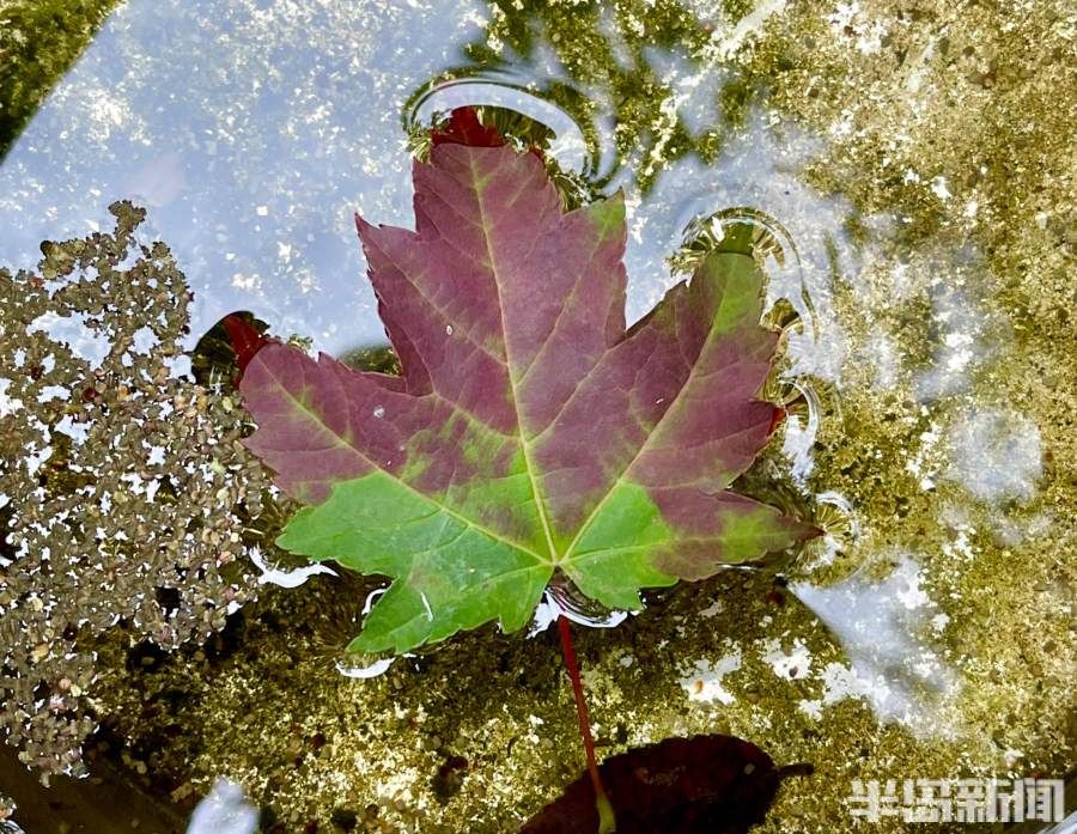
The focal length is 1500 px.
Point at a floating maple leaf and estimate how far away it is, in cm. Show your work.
Position in the image: (523, 412)
Endpoints: (250, 445), (762, 378)
Apparent size = sqrt((762 - 250)^2 + (445 - 378)^2) = 516 px
Physical size: about 8.2 cm
Distance from the camera = focal length * physical size / apparent size = 1500 * 8.2 / 516 = 23.8 cm
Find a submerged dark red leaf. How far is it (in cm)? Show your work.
Position in the image: (673, 790)
Endpoints: (522, 828), (809, 768)
Apparent size = sqrt((809 - 522)^2 + (828 - 768)^2) = 293 px
Physical size: about 5.5 cm
Distance from the camera = focal length * physical size / apparent size = 1500 * 5.5 / 293 = 28.2 cm
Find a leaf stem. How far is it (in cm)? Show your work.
Position in the image: (586, 730)
Endpoints: (560, 615), (608, 833)
Apparent size = sqrt((608 - 560)^2 + (833 - 615)^2) = 223 px
Physical size: about 4.1 cm
Distance from the camera = focal length * physical size / apparent size = 1500 * 4.1 / 223 = 27.6 cm
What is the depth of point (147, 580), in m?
0.288
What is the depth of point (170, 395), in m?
0.288
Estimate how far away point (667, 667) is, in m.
0.286
